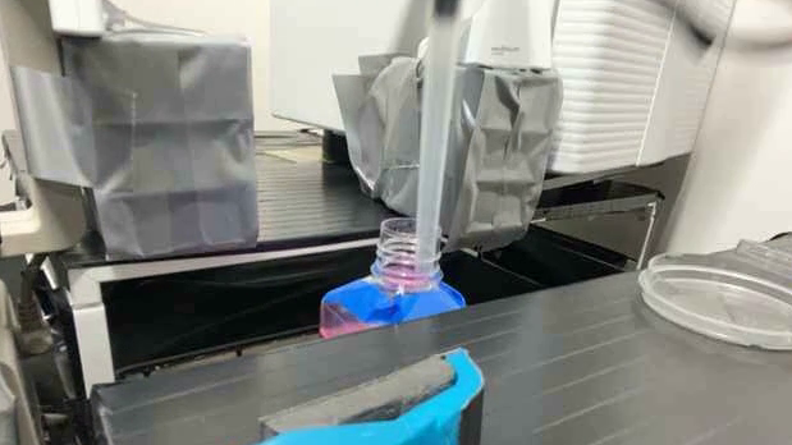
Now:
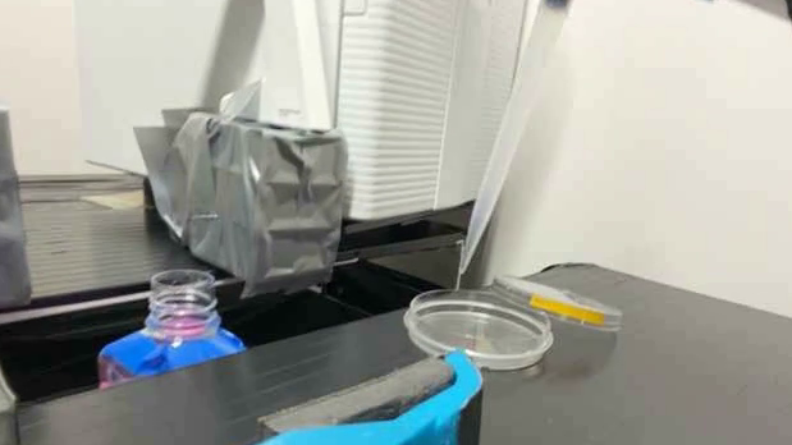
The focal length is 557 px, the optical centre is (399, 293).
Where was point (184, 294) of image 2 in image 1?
[410, 243]
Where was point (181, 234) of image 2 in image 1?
[373, 186]
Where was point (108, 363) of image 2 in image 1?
[332, 311]
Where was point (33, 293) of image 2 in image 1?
[259, 237]
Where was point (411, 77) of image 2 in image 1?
[637, 8]
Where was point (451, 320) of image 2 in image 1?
[688, 288]
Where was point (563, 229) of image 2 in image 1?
[782, 193]
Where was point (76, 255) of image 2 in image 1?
[279, 203]
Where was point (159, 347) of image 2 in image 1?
[388, 296]
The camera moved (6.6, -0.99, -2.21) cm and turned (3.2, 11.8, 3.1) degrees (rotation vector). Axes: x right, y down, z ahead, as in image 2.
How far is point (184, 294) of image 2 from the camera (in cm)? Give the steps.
In image 1: (410, 243)
Lens distortion: small
Corrected for the turn = (410, 243) rotated by (-3.2, -11.8, -3.1) degrees = (292, 276)
Shift in x = 292 - 184 = 108 px
Pixels from centre = 292 - 399 = -107 px
Depth = (focal length * move right - pixels from centre * move ahead) / shift = (557 * 6.6 - (-107) * (-2.21)) / 108 = (3676.2 - 236.47) / 108 = 3439.73 / 108 = 31.8 cm
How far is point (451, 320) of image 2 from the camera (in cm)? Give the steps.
In image 1: (688, 288)
Lens distortion: small
Corrected for the turn = (688, 288) rotated by (-3.2, -11.8, -3.1) degrees = (555, 307)
Shift in x = 555 - 451 = 104 px
Pixels from centre = 555 - 399 = 156 px
Depth = (focal length * move right - pixels from centre * move ahead) / shift = (557 * 6.6 - 156 * (-2.21)) / 104 = (3676.2 - (-344.76)) / 104 = 4020.96 / 104 = 38.7 cm
